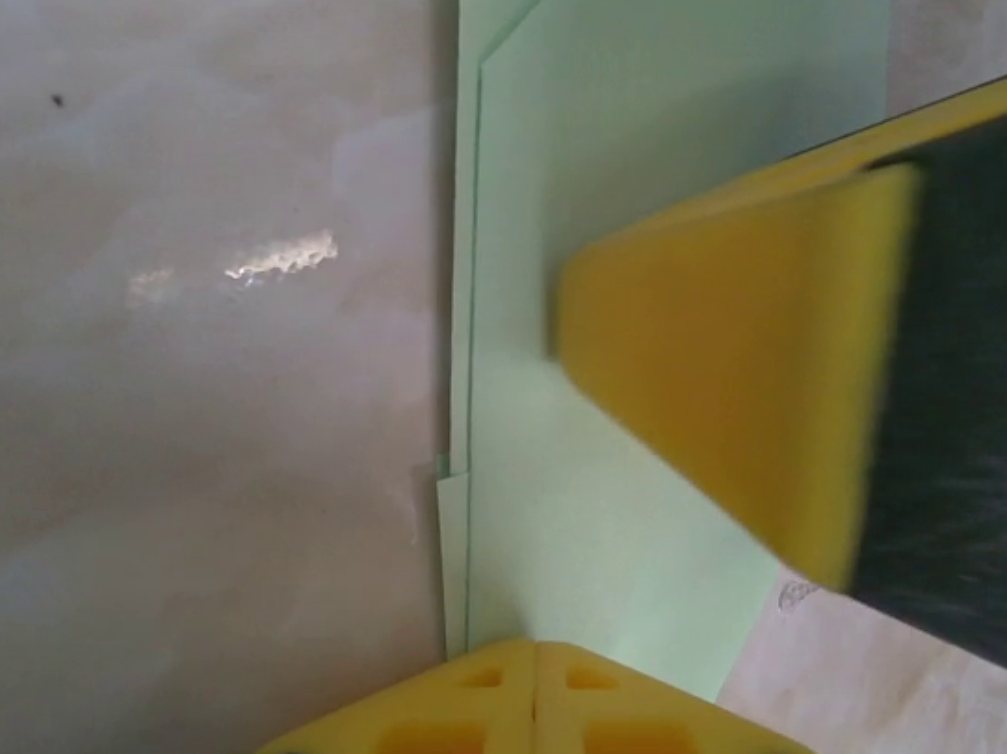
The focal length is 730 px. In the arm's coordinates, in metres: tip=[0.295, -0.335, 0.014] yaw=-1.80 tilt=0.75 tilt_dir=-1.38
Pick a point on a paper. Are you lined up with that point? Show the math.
Paper: at (597, 519)
Spot straight below the gripper: (523, 672)
Gap right in the image ≈ 0.012 m
Gap up in the image ≈ 0.018 m
Image right, in the arm's axes = (cos(yaw), sin(yaw)) = (cos(-1.80), sin(-1.80)) = (-0.227, -0.974)
Image up, in the arm's axes = (-sin(yaw), cos(yaw)) = (0.974, -0.227)
Move = gap right × image right + gap up × image up = 0.012 × (-0.227, -0.974) + 0.018 × (0.974, -0.227) = (0.015, -0.016) m
Target = tip + move = (0.295, -0.335) + (0.015, -0.016) = (0.310, -0.351) m
Length of the move = √(0.015² + (-0.016)²) = 0.022 m
Lined up (within 0.02 m)? 0.022 ≥ 0.02, so no
